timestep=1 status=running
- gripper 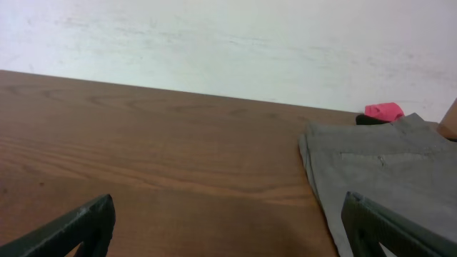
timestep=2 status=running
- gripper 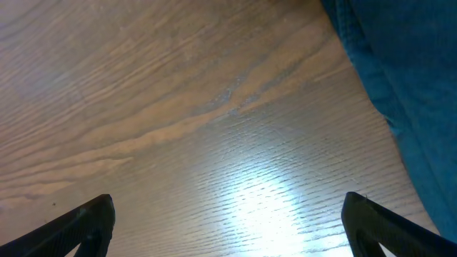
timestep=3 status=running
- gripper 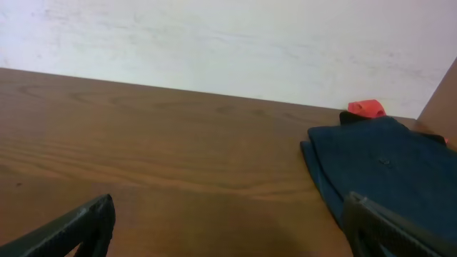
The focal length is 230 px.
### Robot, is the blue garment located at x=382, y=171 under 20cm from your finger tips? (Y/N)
N

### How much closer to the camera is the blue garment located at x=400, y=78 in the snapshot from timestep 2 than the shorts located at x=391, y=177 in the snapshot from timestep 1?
16.5cm

